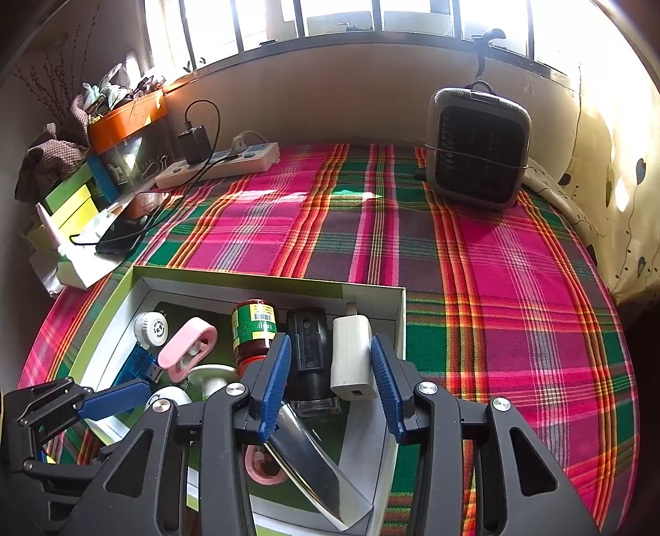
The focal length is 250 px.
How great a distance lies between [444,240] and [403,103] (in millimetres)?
294

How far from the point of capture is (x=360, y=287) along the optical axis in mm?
147

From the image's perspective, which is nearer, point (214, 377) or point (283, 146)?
point (214, 377)

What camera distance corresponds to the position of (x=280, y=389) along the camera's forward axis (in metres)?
0.091

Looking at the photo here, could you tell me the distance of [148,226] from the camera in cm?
29.6

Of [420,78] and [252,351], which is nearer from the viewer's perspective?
[252,351]

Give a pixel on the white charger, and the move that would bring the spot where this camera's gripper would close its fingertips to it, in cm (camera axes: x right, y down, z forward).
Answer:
(351, 359), offset (1.0, 0.3, -1.3)

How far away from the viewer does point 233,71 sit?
0.366 metres

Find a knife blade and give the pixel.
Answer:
(318, 458)

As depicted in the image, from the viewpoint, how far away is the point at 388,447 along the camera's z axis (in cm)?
11.1

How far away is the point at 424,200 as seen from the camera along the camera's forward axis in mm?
267

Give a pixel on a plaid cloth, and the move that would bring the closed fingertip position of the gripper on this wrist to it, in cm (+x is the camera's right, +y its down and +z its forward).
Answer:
[495, 268], offset (14.6, -4.4, 5.9)

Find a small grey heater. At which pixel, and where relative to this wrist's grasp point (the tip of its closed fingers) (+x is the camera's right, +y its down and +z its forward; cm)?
[479,149], offset (15.2, -16.6, 7.1)

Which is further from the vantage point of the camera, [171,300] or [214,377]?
[171,300]

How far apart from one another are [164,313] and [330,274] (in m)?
0.151

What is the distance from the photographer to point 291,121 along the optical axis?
42.4 centimetres

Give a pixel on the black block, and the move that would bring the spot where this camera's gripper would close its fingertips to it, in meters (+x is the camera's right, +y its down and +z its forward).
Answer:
(307, 351), offset (-0.012, 0.004, 0.006)

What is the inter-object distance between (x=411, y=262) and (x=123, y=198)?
62.8 cm

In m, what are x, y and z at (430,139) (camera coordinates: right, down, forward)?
(0.111, -0.150, 0.232)

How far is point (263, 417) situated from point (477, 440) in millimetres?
71

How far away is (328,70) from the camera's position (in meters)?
0.338

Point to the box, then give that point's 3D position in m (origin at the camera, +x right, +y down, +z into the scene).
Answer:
[268,285], at (-0.039, 0.005, 0.162)

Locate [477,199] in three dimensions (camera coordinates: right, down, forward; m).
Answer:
(0.165, -0.085, 0.238)
